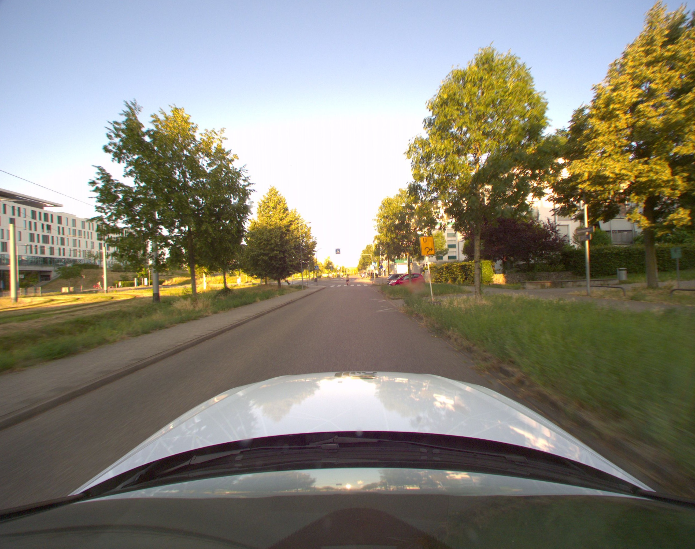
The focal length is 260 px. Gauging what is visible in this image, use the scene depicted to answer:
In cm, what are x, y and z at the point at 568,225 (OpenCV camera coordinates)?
(2467, -535, 2962)

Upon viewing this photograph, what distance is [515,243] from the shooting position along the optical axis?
20.5m

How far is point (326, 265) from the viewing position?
242ft

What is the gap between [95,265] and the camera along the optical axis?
76.0 meters

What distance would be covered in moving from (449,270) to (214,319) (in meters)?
22.9

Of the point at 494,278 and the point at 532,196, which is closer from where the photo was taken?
the point at 532,196

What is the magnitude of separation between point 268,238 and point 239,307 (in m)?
15.0

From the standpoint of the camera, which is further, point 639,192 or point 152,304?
point 152,304

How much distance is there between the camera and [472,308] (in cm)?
710

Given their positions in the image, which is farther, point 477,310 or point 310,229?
point 310,229

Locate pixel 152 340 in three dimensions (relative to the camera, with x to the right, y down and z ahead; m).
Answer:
(-4.80, 1.60, 6.26)

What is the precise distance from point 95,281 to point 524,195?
97.9 m

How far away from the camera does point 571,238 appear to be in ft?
96.7

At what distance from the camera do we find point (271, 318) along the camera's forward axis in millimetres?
9619

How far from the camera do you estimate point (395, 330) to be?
274 inches

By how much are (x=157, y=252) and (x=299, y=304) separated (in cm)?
678

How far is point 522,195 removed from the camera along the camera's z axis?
7349mm

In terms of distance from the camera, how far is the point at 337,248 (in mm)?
43164

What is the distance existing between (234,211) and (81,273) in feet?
165

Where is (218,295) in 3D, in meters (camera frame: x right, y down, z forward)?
(-9.47, 1.58, 18.42)

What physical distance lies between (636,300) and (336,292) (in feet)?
58.3

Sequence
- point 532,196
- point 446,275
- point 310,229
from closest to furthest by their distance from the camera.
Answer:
point 532,196 < point 446,275 < point 310,229

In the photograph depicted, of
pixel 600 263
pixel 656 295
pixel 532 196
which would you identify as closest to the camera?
pixel 532 196
